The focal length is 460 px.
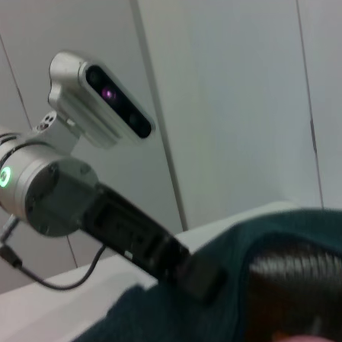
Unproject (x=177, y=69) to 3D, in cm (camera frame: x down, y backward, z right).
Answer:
(-20.9, -95.4, 1.3)

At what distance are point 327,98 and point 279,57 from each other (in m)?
0.098

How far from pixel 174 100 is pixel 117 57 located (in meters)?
0.283

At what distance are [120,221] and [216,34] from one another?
1.818 ft

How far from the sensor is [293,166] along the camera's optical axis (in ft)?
2.070

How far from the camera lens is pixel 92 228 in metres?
0.232

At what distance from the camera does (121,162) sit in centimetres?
129.2

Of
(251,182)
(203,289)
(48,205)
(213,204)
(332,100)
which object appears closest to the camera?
(203,289)

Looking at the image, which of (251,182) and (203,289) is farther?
(251,182)

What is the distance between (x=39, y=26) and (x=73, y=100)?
3.125 ft

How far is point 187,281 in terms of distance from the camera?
23.0 centimetres

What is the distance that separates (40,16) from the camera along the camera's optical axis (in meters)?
1.179

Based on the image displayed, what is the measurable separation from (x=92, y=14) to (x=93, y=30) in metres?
0.039

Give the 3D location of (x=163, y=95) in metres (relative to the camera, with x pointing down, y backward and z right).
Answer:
(-0.180, -1.099, -0.016)

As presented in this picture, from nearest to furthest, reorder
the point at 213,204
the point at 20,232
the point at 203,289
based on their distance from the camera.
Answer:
the point at 203,289, the point at 213,204, the point at 20,232

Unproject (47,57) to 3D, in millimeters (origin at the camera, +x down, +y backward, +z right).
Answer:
(-291, -1212, -315)

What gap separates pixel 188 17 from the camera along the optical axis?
2.664ft

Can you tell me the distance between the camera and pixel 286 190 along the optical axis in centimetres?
67.2

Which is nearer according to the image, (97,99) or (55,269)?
(97,99)

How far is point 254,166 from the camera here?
2.452 feet

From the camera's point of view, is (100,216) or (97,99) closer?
(100,216)

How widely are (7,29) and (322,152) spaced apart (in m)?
0.914

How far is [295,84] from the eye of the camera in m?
0.562
